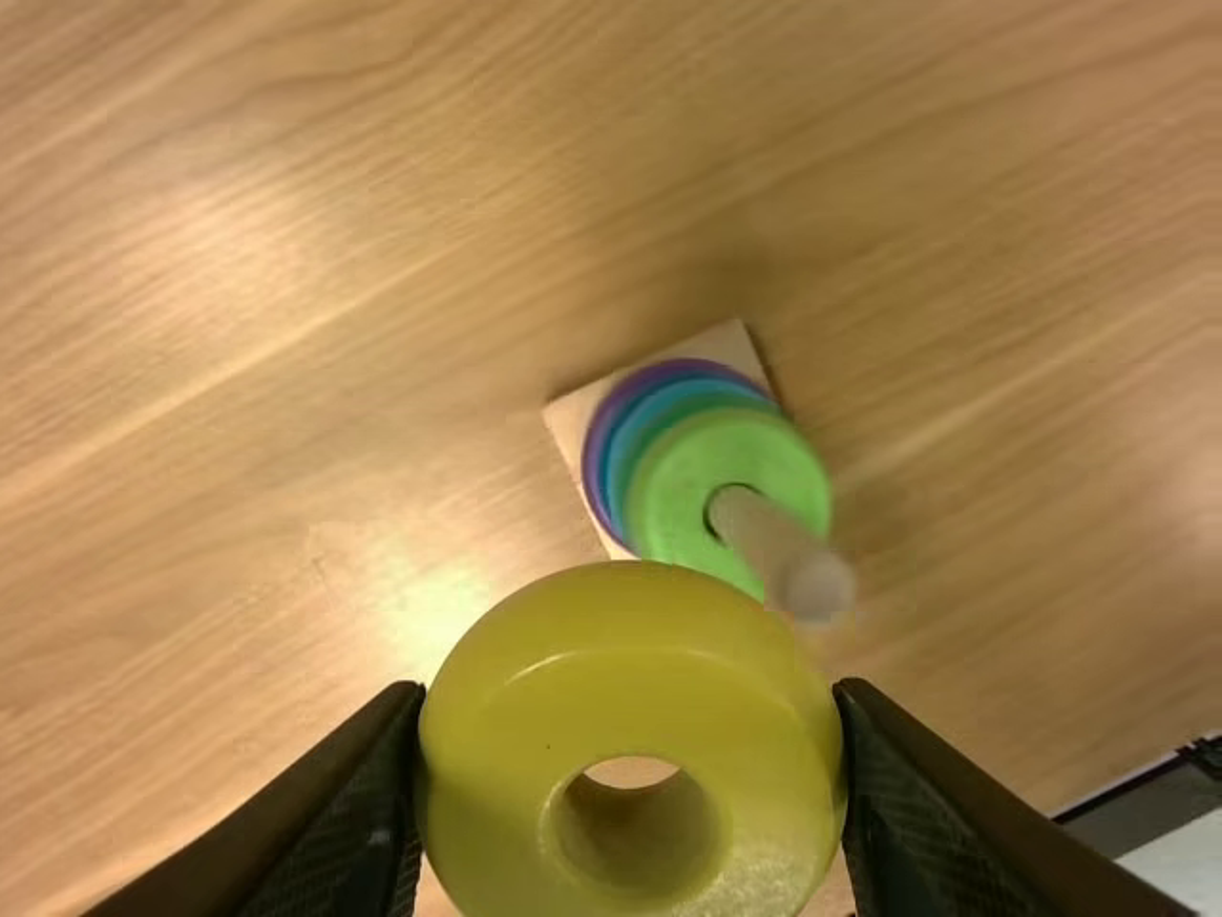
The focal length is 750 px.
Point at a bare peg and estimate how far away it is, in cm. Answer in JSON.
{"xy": [774, 545], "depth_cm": 13.9}
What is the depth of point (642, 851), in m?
0.085
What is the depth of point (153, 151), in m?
0.286
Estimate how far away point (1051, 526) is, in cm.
32.2
